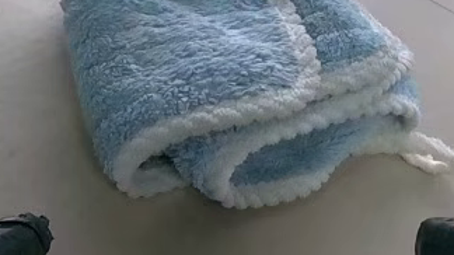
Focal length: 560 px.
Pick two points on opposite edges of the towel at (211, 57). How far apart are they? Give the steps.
Real size ~ 9.8 cm
Opposite edges: (76, 83), (382, 25)
Apparent size = sqrt((382 - 76)**2 + (83 - 25)**2) = 311 px
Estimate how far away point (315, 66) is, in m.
0.16
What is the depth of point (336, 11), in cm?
17.4
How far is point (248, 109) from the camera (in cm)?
14.3
